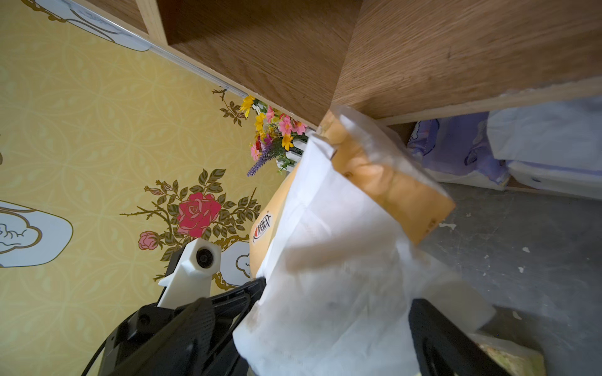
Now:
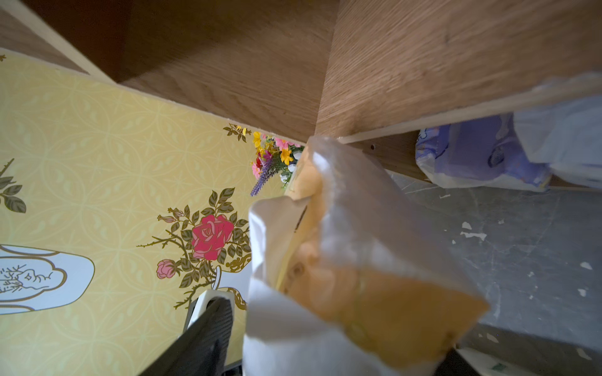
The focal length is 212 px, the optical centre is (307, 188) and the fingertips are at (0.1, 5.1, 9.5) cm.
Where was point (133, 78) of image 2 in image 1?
[181, 43]
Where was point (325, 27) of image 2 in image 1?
[345, 29]
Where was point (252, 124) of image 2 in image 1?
[276, 102]
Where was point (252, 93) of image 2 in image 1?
[279, 75]
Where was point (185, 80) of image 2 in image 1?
[225, 53]
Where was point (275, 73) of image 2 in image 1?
[300, 61]
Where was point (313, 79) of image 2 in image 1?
[330, 72]
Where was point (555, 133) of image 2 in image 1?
[514, 138]
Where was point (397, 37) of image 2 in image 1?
[410, 48]
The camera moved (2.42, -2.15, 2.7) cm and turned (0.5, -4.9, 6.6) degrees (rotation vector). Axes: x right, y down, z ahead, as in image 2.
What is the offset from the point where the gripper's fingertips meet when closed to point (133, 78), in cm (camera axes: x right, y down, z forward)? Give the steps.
In image 1: (181, 43)
Lens distortion: small
With the camera's turn undone = (181, 43) rotated by (-0.5, 4.9, -6.6) degrees = (190, 66)
Disparity in x = 190 - 133 = 57 px
Pixels from centre = 190 - 307 = -117 px
Depth = (focal length * move right - pixels from centre * move ahead) / disparity = (212 * 2.42 - (-117) * 2.7) / 57 = (513.04 - (-315.9)) / 57 = 828.94 / 57 = 14.5 cm
Right of the camera ≈ -12.0 cm
Down from the camera ≈ -7.1 cm
Offset = (right, down, depth) - fingertips = (-12.0, -7.1, 14.5) - (0.1, 5.1, 9.5) = (-12.1, -12.2, 5.0) cm
Is that point where the fingertips would close? no
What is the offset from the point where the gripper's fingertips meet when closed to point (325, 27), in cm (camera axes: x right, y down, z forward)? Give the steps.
In image 1: (345, 29)
Lens distortion: small
With the camera's turn undone = (345, 29) rotated by (-0.5, 4.9, -6.6) degrees = (345, 25)
Disparity in x = 345 - 325 = 20 px
Pixels from centre = 345 - 307 = 38 px
Depth = (focal length * move right - pixels from centre * move ahead) / disparity = (212 * 2.42 - 38 * 2.7) / 20 = (513.04 - 102.6) / 20 = 410.44 / 20 = 20.5 cm
Right of the camera ≈ 1.7 cm
Down from the camera ≈ -14.6 cm
Offset = (right, down, depth) - fingertips = (1.7, -14.6, 20.5) - (0.1, 5.1, 9.5) = (1.6, -19.7, 11.0) cm
Is that point where the fingertips would close? no
